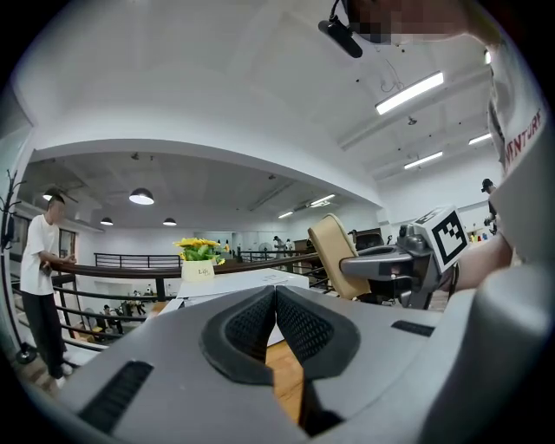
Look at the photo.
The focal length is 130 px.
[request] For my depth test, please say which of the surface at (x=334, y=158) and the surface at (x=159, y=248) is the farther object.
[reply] surface at (x=159, y=248)
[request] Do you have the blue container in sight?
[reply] No
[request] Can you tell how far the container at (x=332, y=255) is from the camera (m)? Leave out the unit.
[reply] 0.19
